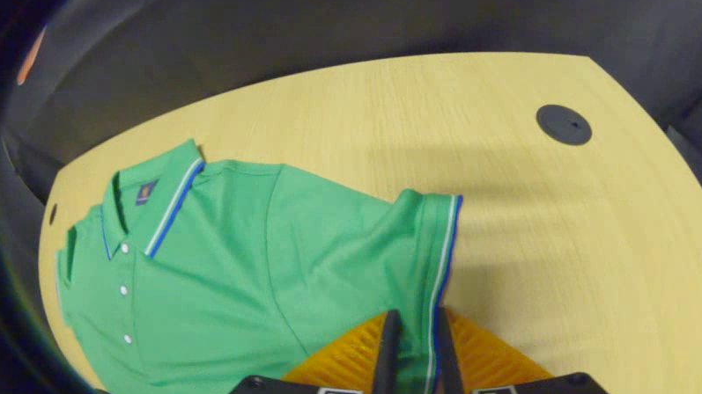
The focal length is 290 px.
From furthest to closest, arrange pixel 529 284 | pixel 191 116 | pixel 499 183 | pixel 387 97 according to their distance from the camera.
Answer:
pixel 191 116 → pixel 387 97 → pixel 499 183 → pixel 529 284

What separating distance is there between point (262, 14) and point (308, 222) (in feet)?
0.81

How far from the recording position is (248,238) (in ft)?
0.63

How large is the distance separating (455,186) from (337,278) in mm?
101

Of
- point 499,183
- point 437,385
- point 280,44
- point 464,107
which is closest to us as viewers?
point 437,385

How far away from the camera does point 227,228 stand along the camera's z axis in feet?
0.65

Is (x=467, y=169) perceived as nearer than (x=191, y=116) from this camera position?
Yes

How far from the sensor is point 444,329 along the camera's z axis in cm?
11.2

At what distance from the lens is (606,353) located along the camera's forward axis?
0.293 ft

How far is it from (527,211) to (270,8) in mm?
314

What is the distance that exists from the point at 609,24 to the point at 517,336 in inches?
16.28

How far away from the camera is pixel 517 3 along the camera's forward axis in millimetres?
197

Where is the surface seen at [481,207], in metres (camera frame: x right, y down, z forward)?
(0.082, 0.008, 0.165)

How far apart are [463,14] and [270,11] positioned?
206 millimetres

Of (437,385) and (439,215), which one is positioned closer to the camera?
(437,385)

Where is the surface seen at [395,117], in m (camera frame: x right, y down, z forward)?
(0.035, -0.075, 0.224)

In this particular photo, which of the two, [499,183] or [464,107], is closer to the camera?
[499,183]

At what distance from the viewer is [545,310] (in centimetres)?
12.0

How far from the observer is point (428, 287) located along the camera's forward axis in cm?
14.3

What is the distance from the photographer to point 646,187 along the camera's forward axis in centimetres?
13.3

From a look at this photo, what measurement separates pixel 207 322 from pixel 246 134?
0.19 meters

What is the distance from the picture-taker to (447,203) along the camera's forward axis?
0.17m

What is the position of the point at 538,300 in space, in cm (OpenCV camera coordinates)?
(10.3, 6.9, 12.4)
